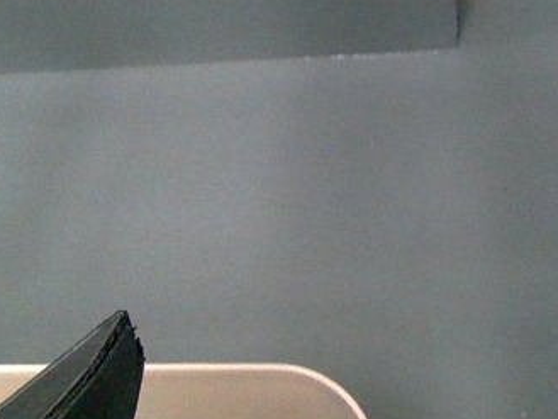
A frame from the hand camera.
**Question:** Using depth, how far is pixel <441, 143> from pixel <341, 16>? Answer in metres. Roughly is fine. Return JSON.
**Answer:** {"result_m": 0.20}

**Question:** Compute the norm of the vector from pixel <538, 275> to pixel <239, 299>. Answer in metres. Roughly is fine. Return JSON.
**Answer:** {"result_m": 0.27}

**Question:** Measure how much further back pixel <341, 16> is relative to pixel <538, 275>. Answer in metres. Roughly is fine. Return JSON.
**Answer:** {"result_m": 0.18}

**Question:** Estimate the distance that separates pixel <129, 226> and pixel <128, 348>. Answer in metres. Roughly is fine. Return JSON.
**Answer:** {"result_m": 0.64}

**Question:** Which object, pixel <128, 348> or pixel <129, 226>, has more distance to the camera? Return JSON.
**Answer:** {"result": "pixel <129, 226>"}

**Question:** Estimate the distance between the camera and pixel <396, 209>. Answer in metres. Roughly is fine. Return JSON.
**Answer:** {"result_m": 0.67}

**Question:** How far does the camera sit from pixel <239, 299>? Answer in metres. Roughly is fine. Return JSON.
**Answer:** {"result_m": 0.64}

